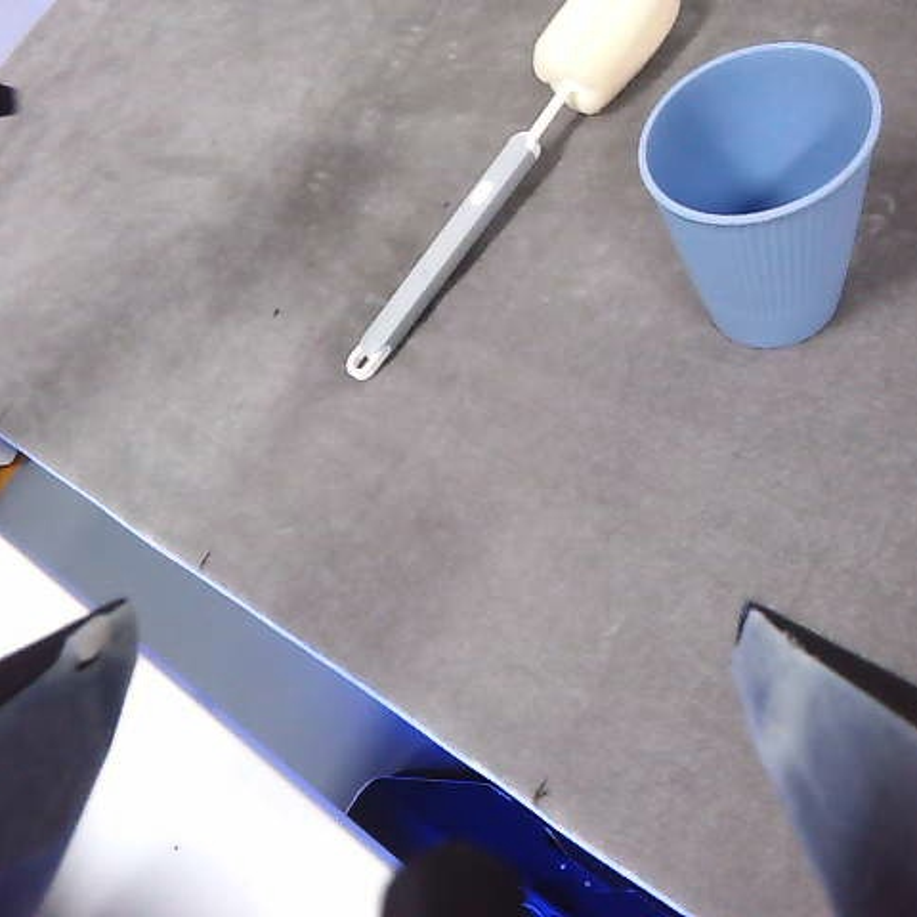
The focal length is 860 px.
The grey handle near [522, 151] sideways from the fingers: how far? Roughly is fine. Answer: About 2 inches right.
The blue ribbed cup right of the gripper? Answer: Yep
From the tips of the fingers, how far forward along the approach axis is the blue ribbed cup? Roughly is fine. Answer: Something like 10 inches.
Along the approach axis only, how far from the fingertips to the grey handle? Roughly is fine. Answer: Close to 15 inches.
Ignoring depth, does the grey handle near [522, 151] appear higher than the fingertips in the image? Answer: Yep.
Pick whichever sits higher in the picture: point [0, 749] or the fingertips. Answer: In the picture, the fingertips appear higher than point [0, 749].
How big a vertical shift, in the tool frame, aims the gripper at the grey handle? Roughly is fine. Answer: I'd say 2 inches up.
